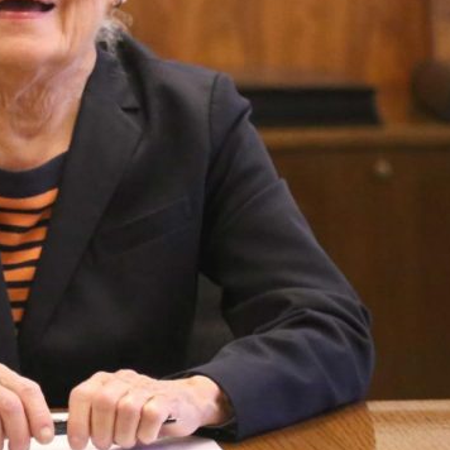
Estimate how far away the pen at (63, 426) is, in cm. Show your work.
Edges: (53, 423), (174, 423)
Actual size parallel to the image plane ≈ 8.7 cm
Size in pixels = 174 - 53 = 121 px
Focal length ≈ 3800 px
Distance = focal length × actual size / size in pixels = 3800 × 8.7 / 121 = 273.2 cm
